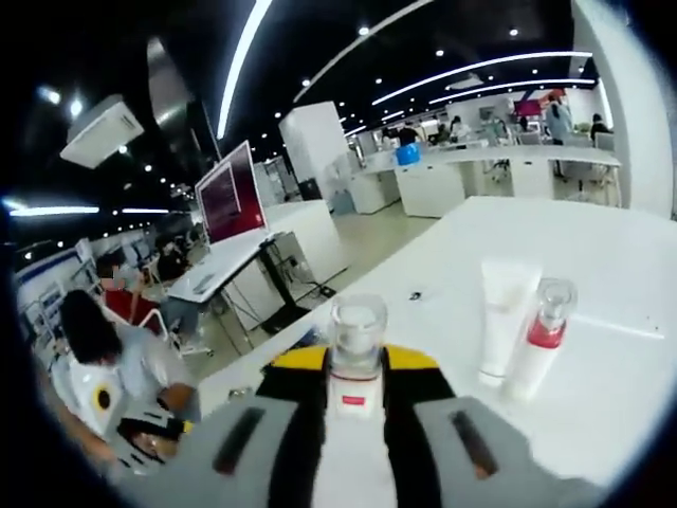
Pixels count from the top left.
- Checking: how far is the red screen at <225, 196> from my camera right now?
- 54.7 centimetres.
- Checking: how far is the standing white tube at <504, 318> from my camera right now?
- 15.9 centimetres.
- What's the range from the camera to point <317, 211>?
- 200.4 centimetres.
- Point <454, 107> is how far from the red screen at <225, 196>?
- 587.5 centimetres.
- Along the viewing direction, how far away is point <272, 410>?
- 5.4 centimetres.
